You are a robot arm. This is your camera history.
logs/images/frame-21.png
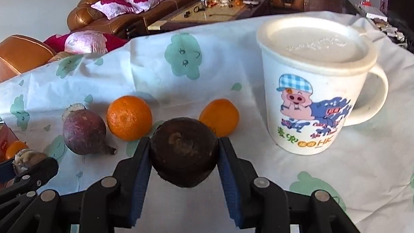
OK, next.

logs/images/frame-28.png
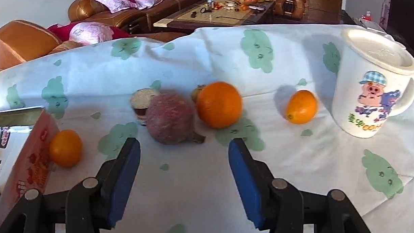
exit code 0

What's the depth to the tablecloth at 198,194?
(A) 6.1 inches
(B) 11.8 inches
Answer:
(A) 6.1 inches
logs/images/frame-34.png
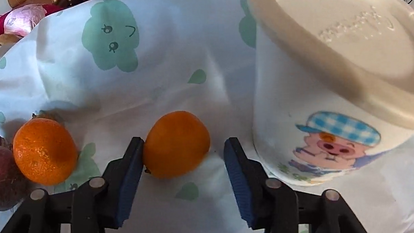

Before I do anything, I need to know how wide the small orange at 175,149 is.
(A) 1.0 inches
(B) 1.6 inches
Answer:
(B) 1.6 inches
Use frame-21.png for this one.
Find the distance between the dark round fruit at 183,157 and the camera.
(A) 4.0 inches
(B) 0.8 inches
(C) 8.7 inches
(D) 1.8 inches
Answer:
(A) 4.0 inches
